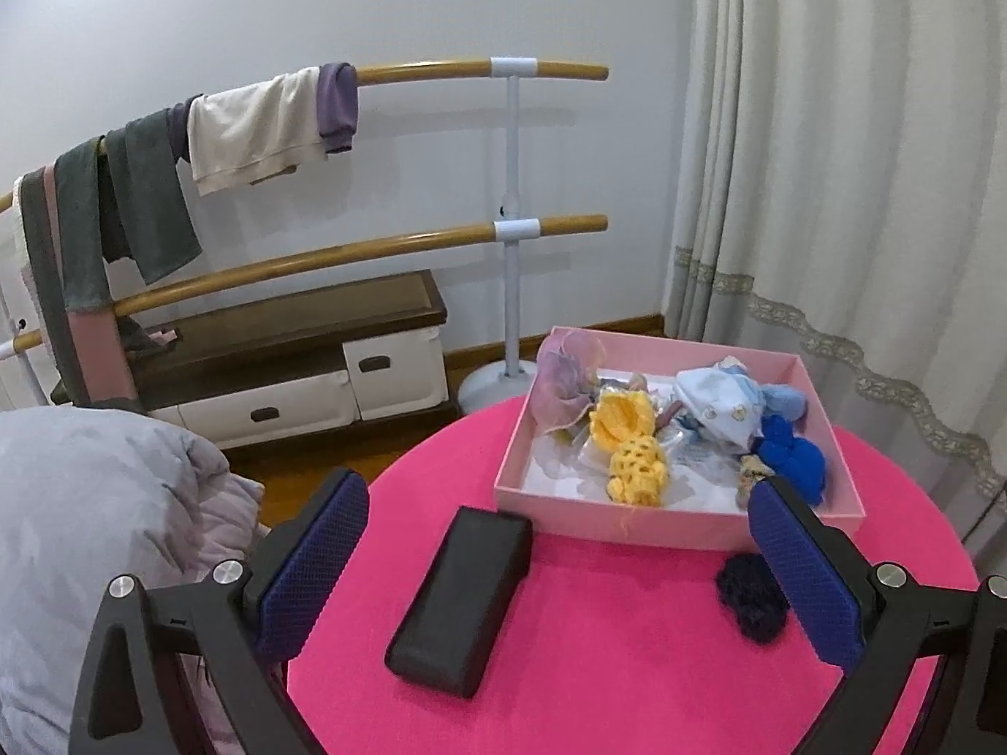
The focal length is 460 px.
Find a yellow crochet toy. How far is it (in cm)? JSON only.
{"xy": [632, 453], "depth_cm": 30.8}
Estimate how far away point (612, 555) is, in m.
0.307
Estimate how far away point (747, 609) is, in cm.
24.3
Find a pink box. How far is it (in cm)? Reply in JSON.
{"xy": [614, 519], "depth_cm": 30.3}
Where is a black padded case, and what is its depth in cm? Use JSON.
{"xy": [460, 599], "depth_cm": 24.4}
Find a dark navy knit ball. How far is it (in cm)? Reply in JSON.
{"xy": [749, 596], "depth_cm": 24.9}
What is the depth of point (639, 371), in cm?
50.1
